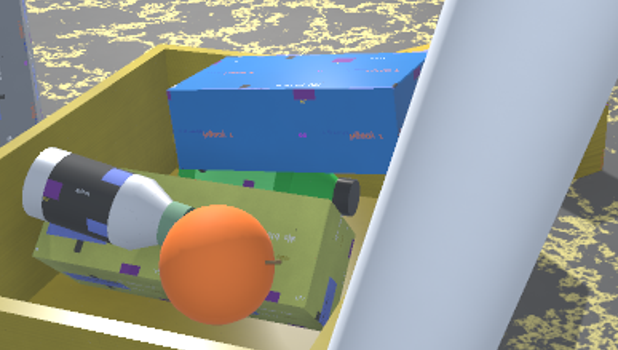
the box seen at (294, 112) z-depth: 72 centimetres
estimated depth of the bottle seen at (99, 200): 65 centimetres
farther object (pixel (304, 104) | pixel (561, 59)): pixel (304, 104)
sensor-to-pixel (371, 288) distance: 35 centimetres
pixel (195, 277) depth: 59 centimetres
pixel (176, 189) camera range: 70 centimetres
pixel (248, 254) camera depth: 60 centimetres
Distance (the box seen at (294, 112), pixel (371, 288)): 37 centimetres
